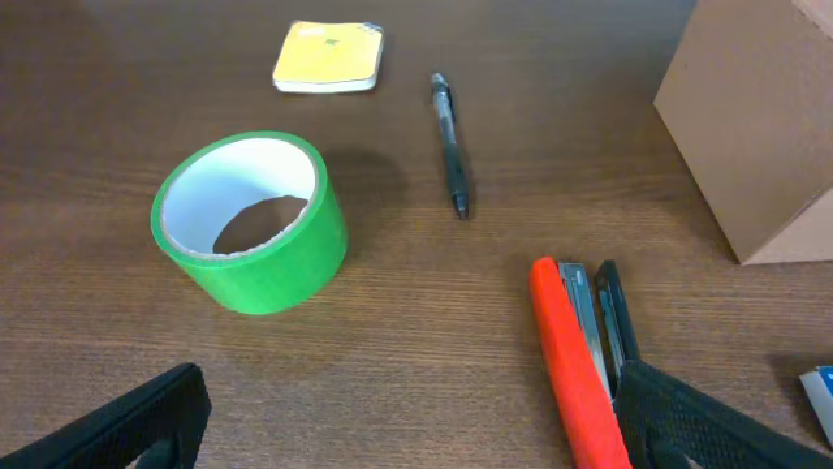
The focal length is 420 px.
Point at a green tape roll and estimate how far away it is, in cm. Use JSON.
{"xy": [258, 167], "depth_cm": 24.6}
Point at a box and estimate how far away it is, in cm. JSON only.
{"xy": [745, 98], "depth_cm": 21.0}
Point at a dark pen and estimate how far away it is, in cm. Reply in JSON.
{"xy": [458, 188], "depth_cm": 25.8}
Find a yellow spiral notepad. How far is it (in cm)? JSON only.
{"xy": [331, 52], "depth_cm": 34.8}
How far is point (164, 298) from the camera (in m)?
0.24
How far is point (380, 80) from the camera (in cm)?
33.8
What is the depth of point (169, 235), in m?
0.20
